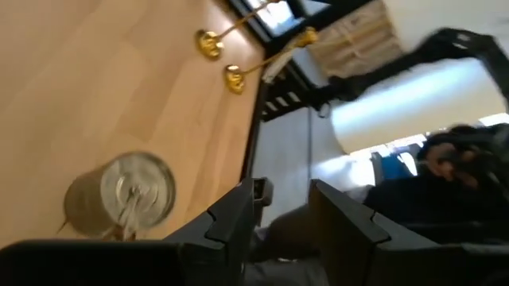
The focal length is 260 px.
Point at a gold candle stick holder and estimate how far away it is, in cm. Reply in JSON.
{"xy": [234, 75], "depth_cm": 54.8}
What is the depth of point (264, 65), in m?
0.688
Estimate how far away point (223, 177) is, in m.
0.459
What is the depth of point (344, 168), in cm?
346.8
